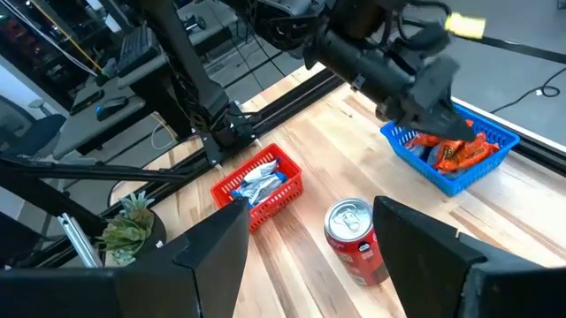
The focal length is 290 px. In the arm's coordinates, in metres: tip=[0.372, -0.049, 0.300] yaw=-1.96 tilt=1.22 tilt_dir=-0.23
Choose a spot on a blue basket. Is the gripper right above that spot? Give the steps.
Blue basket: at (398, 135)
Spot straight below the gripper: below the image
Gap right in the image: about 0.076 m
Gap up in the image: about 0.316 m
Image right, in the arm's axes = (cos(yaw), sin(yaw)) = (cos(-1.96), sin(-1.96)) = (-0.379, -0.925)
Image up, in the arm's axes = (-sin(yaw), cos(yaw)) = (0.925, -0.379)
Move = gap right * image right + gap up * image up = 0.076 * (-0.379, -0.925) + 0.316 * (0.925, -0.379) = (0.263, -0.190) m
Target = tip + move = (0.372, -0.049) + (0.263, -0.190) = (0.635, -0.239) m
Length of the move = sqrt(0.263^2 + (-0.190)^2) = 0.324 m
Lined up (within 0.02 m)? 0.324 >= 0.02, so no
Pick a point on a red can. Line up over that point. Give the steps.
Red can: at (348, 223)
Spot straight below the gripper: below the image
Gap right in the image: about -0.019 m
Gap up in the image: about 0.114 m
Image right, in the arm's axes = (cos(yaw), sin(yaw)) = (cos(-1.96), sin(-1.96)) = (-0.379, -0.925)
Image up, in the arm's axes = (-sin(yaw), cos(yaw)) = (0.925, -0.379)
Move = gap right * image right + gap up * image up = -0.019 * (-0.379, -0.925) + 0.114 * (0.925, -0.379) = (0.113, -0.026) m
Target = tip + move = (0.372, -0.049) + (0.113, -0.026) = (0.485, -0.075) m
Length of the move = sqrt(0.113^2 + (-0.026)^2) = 0.116 m
Lined up to begin with (within 0.02 m)? 0.116 >= 0.02, so no
